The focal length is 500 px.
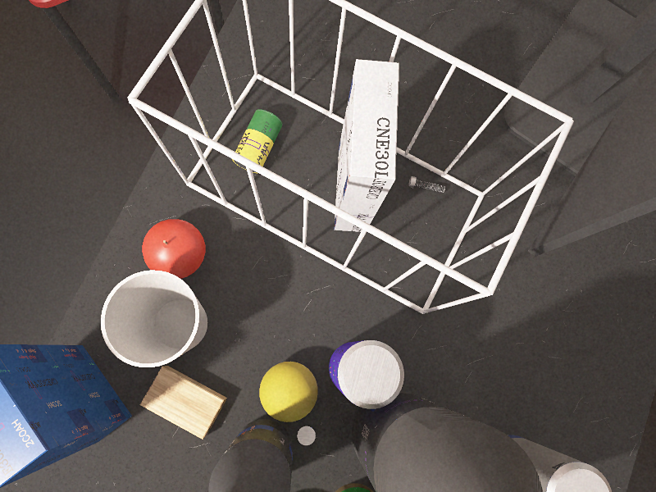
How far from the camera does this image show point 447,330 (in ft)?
1.773

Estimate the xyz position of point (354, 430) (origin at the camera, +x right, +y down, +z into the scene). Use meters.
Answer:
(0.026, 0.181, 0.494)

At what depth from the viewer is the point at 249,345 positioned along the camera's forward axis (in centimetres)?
52.6

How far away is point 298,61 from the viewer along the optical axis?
593mm

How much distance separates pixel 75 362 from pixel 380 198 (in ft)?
1.053

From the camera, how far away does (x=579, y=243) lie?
1.864 ft

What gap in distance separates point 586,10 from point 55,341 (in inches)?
28.23

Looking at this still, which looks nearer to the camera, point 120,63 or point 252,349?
point 252,349

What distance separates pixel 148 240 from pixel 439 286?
0.997 ft

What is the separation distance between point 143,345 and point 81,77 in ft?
4.566

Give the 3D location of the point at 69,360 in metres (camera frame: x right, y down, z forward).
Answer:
(-0.237, 0.105, 0.463)

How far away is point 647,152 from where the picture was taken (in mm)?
335

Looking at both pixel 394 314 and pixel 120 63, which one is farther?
pixel 120 63

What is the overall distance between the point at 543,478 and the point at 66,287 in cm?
138.7

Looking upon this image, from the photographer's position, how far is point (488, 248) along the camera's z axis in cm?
41.6

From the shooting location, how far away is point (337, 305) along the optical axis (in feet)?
1.769

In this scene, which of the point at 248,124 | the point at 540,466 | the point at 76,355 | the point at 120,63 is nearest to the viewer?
the point at 540,466

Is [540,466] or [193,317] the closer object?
[540,466]

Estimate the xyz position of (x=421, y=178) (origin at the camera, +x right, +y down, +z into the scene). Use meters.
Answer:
(0.106, -0.077, 0.573)

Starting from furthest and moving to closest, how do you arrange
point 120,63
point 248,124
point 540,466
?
1. point 120,63
2. point 248,124
3. point 540,466

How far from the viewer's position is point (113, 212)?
1.490m

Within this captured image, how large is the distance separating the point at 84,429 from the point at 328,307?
25.0 centimetres

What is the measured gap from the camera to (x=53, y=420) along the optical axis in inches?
14.50
